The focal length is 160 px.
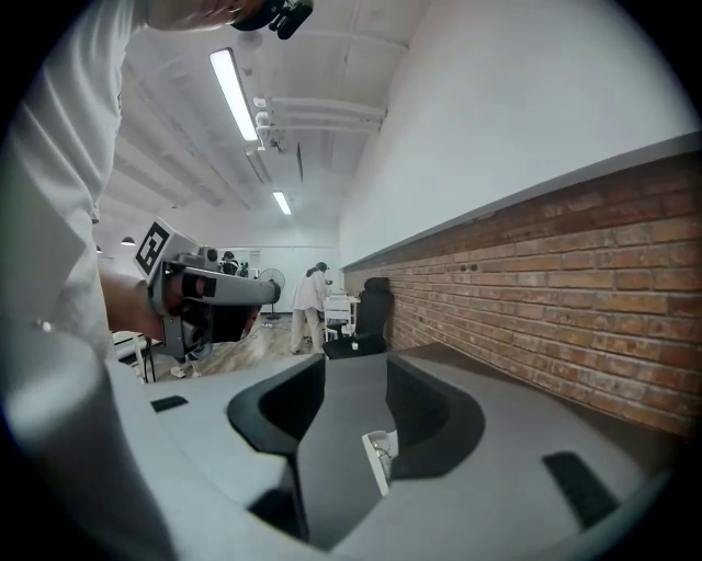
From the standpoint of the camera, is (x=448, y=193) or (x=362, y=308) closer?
(x=448, y=193)

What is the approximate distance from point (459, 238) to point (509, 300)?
41.7 cm

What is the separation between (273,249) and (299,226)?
1024 mm

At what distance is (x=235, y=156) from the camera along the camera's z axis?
88.98 inches

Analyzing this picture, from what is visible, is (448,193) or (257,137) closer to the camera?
(448,193)

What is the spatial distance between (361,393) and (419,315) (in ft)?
2.715

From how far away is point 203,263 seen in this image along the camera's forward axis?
176 millimetres

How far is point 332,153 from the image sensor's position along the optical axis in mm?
2332

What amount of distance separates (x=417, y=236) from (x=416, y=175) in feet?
1.285

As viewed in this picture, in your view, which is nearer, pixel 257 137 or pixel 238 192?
pixel 257 137

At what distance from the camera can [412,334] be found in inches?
49.71

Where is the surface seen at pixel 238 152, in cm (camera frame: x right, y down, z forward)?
(-211.1, -220.1, 220.1)

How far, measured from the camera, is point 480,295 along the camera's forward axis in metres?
0.672

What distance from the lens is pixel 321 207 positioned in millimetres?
4542

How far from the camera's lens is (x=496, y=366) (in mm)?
543

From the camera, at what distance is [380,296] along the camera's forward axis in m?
1.738

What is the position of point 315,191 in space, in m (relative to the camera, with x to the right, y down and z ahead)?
(-0.947, -1.956, 3.561)

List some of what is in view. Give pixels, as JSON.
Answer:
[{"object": "case", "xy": [378, 458]}]
